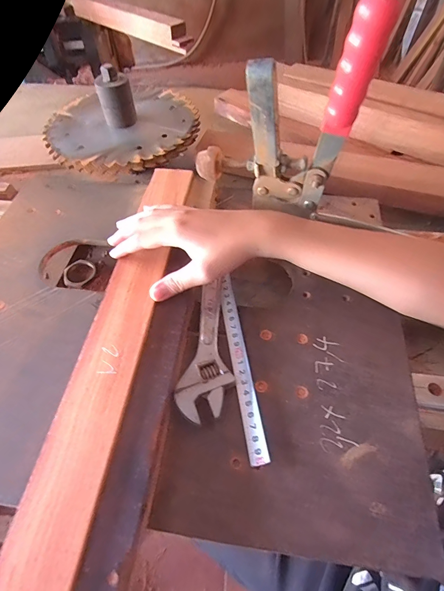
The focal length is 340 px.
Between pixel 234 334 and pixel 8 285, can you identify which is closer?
pixel 234 334

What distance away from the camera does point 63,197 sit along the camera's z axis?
480mm

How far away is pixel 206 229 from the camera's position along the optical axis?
328 millimetres

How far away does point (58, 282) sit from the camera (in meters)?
0.458

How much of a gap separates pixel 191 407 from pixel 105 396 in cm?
7.1

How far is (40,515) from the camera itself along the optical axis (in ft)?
0.763

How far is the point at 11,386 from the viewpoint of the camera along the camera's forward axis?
12.65 inches

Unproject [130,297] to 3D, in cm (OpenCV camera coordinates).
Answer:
(-9.2, 0.2, 33.7)

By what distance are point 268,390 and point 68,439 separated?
17.0 cm

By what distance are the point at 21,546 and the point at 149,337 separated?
17.0cm

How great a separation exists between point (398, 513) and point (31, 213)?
1.711 feet

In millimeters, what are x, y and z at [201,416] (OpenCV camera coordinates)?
(-17, 103, 288)

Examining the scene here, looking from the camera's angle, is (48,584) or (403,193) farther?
(403,193)

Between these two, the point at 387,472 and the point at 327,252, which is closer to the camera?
the point at 387,472

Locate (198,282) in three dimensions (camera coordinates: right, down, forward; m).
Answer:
(-0.022, -0.012, 0.326)

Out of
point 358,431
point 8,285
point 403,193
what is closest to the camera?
point 358,431

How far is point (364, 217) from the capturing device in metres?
0.434

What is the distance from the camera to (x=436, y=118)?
519 millimetres

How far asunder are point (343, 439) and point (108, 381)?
0.668 ft

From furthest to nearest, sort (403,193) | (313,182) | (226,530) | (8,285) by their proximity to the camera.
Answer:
(403,193), (8,285), (313,182), (226,530)

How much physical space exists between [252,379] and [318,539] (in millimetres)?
127

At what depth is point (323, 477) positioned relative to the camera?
0.874 ft

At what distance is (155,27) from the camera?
92.2 cm
